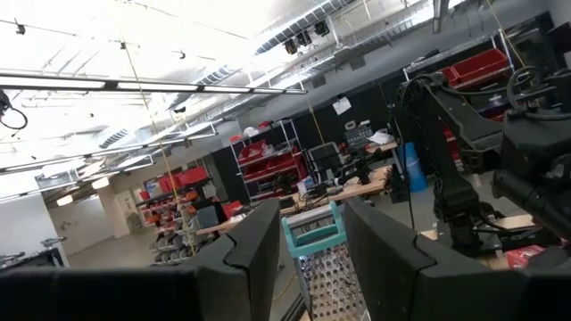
Operator: If I'm looking through this camera, how far away is the red box at (518, 255)? Use centimetres.
Robot: 39.0 centimetres
Operator: Distance and direction, both horizontal and vertical, from the gripper's aim to the red box at (518, 255)? Use centimetres.
Robot: right: 30.5 centimetres, then down: 19.6 centimetres
